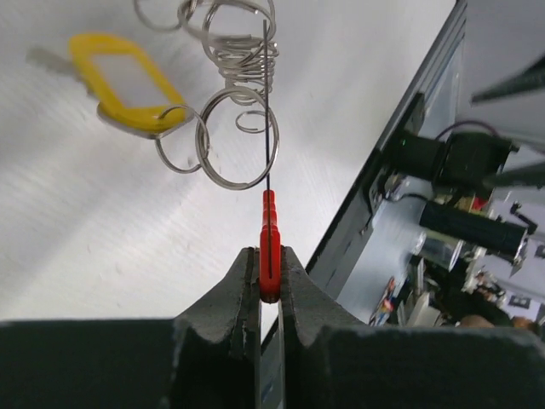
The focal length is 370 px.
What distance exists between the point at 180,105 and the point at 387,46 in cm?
30.9

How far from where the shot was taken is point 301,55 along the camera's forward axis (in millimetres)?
300

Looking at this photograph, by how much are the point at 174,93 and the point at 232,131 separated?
0.058 m

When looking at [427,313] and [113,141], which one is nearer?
[113,141]

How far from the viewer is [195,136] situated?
226 millimetres

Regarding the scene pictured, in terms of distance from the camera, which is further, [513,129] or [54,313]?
[513,129]

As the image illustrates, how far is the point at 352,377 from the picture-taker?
0.031 metres

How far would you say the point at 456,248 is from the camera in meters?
0.904

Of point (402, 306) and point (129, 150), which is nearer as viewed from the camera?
point (129, 150)

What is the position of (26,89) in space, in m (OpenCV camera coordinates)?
(-0.103, -0.048, 0.154)

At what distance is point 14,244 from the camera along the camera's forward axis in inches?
6.64

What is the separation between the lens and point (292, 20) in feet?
0.910

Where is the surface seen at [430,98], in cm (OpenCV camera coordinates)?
(26.8, -18.0, 62.5)

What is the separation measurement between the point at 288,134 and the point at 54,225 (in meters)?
0.197

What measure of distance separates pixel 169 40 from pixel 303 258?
281mm

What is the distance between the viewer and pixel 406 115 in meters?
0.550

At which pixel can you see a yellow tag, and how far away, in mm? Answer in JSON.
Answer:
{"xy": [122, 81], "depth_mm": 186}

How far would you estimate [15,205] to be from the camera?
0.164 metres
